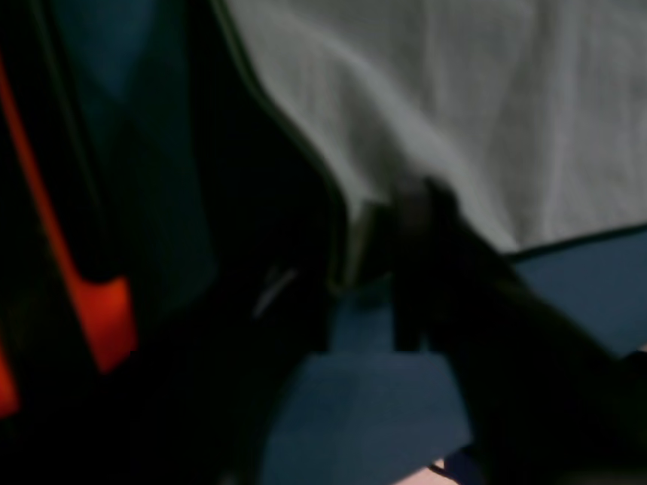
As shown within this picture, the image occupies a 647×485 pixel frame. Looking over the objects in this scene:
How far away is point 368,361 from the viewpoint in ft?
0.373

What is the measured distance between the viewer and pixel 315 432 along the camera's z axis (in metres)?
0.110

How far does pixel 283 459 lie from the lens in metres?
0.106

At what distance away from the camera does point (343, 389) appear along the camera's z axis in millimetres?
112

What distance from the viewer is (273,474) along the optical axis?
10.5 cm

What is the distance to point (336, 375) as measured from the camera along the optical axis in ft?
0.362

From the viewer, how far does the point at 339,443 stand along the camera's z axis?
0.113m

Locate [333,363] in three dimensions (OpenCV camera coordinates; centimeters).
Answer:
(0.3, 3.2, 10.9)

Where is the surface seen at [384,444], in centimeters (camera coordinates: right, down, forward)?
(1.8, 5.9, 11.9)

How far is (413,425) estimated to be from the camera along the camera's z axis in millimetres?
123

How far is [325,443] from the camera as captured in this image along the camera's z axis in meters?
0.111

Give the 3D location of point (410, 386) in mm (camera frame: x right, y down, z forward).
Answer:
(27, 43, 121)
